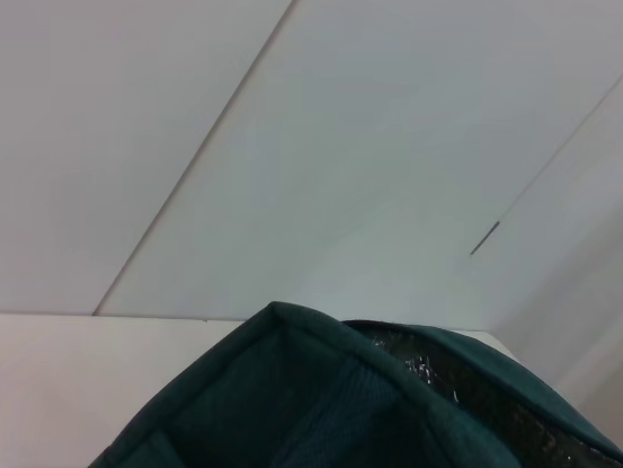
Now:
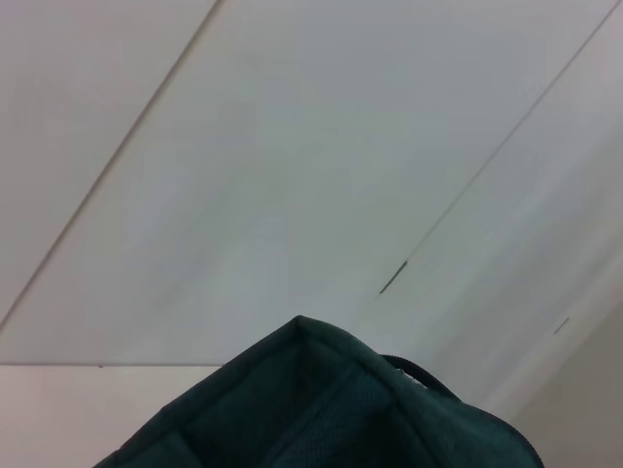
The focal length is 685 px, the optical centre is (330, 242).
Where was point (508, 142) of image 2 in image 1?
[610, 95]
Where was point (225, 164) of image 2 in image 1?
[324, 120]
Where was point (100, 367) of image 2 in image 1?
[203, 321]
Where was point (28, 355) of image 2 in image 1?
[139, 309]
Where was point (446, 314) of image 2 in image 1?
[537, 276]
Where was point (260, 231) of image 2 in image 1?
[355, 189]
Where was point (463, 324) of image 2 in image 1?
[553, 287]
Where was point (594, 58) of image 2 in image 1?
out of view
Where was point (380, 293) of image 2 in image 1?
[470, 254]
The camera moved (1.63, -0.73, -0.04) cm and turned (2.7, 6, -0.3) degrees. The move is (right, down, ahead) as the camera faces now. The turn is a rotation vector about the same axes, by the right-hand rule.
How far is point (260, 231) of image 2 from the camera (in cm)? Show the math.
Same point in image 1: (355, 189)
Lens distortion: small
With the camera's turn undone = (355, 189) rotated by (-2.7, -6, 0.3) degrees = (283, 221)
Disparity in x = 283 - 260 = 23 px
Pixels from centre = 283 - 330 = -47 px
Depth = (focal length × move right - pixels from centre × move ahead) / disparity = (685 × 1.63 - (-47) × (-0.04)) / 23 = (1116.55 - 1.88) / 23 = 1114.67 / 23 = 48.5 cm
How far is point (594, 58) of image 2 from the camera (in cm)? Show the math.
Same point in image 1: out of view, so can't triangulate
Depth ≈ 64.7 cm
